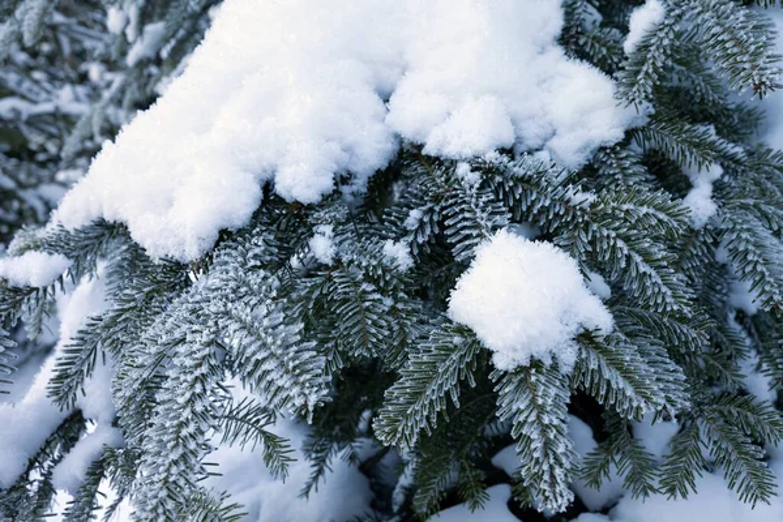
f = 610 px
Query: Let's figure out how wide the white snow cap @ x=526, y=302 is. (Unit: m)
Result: Approx. 0.120 metres.
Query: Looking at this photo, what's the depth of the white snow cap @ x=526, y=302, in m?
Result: Approx. 0.457 metres.
